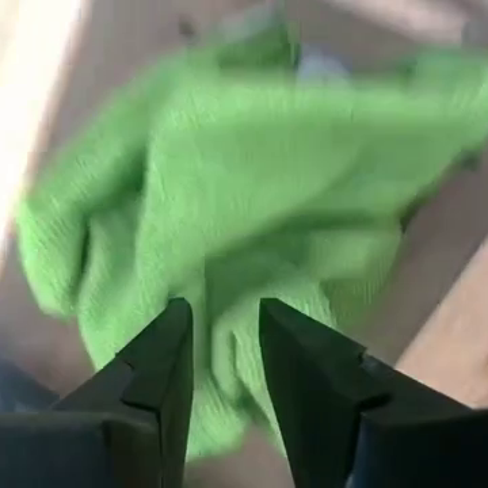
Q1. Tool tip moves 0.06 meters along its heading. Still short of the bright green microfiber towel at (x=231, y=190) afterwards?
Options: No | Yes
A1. No

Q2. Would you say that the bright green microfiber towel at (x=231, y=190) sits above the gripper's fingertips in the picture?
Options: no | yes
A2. yes

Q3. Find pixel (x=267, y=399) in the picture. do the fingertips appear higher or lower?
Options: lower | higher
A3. higher

